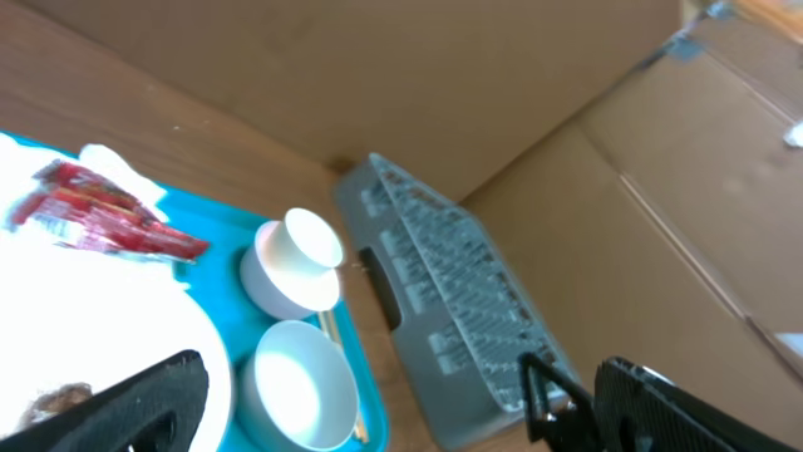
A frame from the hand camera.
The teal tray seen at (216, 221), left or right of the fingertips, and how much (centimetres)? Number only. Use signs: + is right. -21.4
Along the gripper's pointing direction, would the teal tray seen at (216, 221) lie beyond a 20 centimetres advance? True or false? true
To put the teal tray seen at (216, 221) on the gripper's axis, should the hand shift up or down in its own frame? down
